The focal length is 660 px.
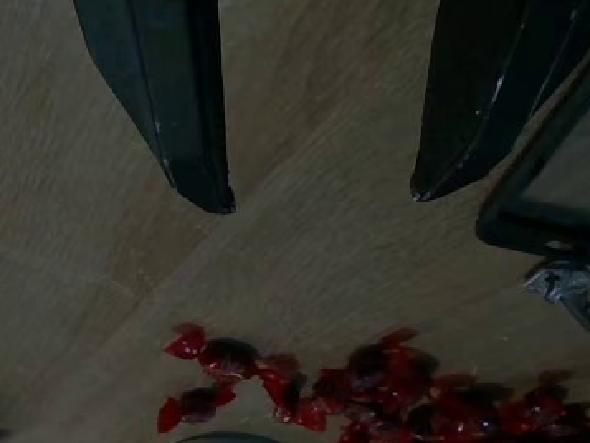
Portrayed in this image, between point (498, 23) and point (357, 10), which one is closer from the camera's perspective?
point (498, 23)

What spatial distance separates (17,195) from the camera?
21.2 centimetres

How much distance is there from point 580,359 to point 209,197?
0.26 metres

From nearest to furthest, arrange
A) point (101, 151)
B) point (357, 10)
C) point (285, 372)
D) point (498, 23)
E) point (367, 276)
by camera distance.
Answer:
point (498, 23) → point (357, 10) → point (101, 151) → point (367, 276) → point (285, 372)

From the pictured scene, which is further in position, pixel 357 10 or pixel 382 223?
pixel 382 223

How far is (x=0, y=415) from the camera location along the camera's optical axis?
362 mm

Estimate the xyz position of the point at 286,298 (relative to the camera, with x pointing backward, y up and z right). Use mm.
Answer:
(-259, -30, -3)

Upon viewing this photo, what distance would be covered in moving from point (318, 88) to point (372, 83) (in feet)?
0.05

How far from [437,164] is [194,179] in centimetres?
3.6

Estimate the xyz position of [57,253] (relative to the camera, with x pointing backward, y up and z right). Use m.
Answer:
(-0.238, -0.012, -0.087)

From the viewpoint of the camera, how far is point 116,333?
0.28 m

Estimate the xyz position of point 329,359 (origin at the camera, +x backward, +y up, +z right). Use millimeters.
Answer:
(-299, -63, 16)

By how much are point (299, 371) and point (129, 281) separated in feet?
0.33

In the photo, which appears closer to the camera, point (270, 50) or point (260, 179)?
point (270, 50)

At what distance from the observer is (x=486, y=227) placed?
214 millimetres

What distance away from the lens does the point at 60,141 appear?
0.19 m

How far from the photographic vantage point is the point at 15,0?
157 millimetres

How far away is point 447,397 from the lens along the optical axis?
317 mm

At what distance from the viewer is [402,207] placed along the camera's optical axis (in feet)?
0.70

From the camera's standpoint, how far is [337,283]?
0.25 m

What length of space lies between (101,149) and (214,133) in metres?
0.12

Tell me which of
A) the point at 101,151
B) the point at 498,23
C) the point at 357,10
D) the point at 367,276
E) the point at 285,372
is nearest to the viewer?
the point at 498,23

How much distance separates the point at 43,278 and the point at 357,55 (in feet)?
0.50
